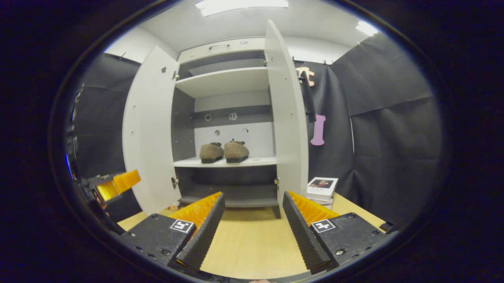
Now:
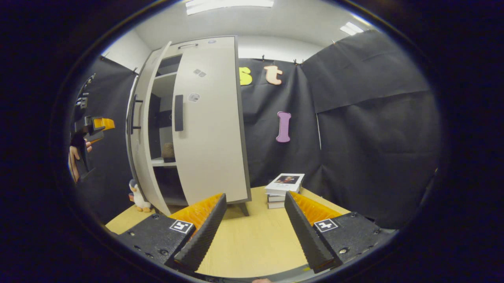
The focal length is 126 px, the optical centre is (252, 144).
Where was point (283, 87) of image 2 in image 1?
[316, 89]
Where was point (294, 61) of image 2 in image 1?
[324, 62]
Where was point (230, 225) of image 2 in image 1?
[260, 226]
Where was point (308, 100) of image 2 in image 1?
[341, 102]
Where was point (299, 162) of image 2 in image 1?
[333, 166]
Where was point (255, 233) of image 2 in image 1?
[286, 236]
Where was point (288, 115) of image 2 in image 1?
[323, 118]
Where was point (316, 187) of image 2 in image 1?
[346, 192]
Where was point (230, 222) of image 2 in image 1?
[260, 224]
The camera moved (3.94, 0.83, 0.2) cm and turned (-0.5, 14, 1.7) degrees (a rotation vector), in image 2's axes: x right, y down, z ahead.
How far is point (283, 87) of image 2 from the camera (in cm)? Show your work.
Same point in image 1: (316, 89)
Lens distortion: too large to triangulate
Depth by eye ~ 104.0 cm
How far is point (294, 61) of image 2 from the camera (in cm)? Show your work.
Same point in image 1: (324, 62)
Lens distortion: too large to triangulate
Depth by eye ~ 105.5 cm
